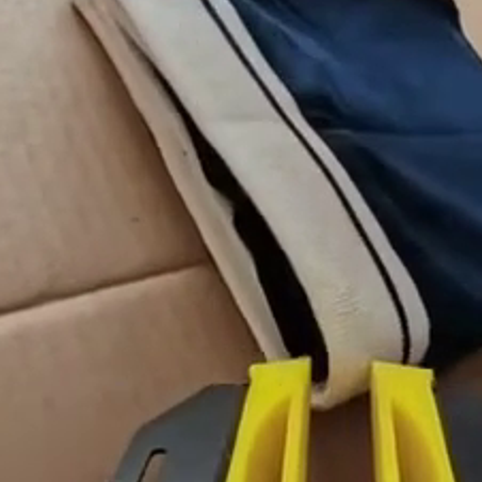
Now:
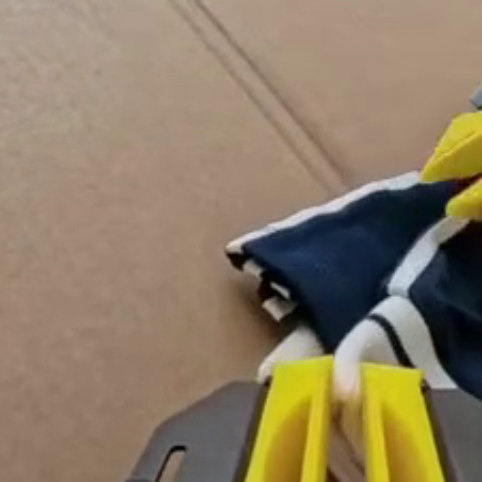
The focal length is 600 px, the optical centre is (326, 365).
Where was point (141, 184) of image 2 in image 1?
out of view
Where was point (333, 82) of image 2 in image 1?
out of view
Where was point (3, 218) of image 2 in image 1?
out of view
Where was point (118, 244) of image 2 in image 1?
out of view
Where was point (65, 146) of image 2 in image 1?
out of view
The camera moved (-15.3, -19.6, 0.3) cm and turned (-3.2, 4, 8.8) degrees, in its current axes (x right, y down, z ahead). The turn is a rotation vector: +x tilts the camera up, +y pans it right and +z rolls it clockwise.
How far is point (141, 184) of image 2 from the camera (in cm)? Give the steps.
Same point in image 1: out of view, so can't triangulate
Depth by eye ≈ 24.4 cm
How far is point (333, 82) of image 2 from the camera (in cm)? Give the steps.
Same point in image 1: out of view, so can't triangulate
Depth by eye ≈ 38.7 cm
